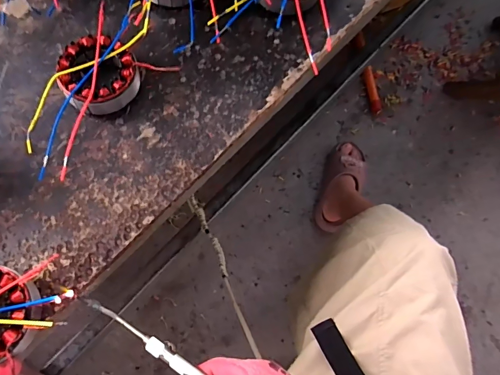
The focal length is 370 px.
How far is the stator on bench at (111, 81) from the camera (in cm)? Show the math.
Edge pixels: (25, 147), (145, 30)
Actual size ≈ 18.6 cm
Apparent size = √((145 − 25)² + (147 − 30)²) = 168 px
Depth = focal length × actual size / apparent size = 370 × 18.6 / 168 = 41.0 cm
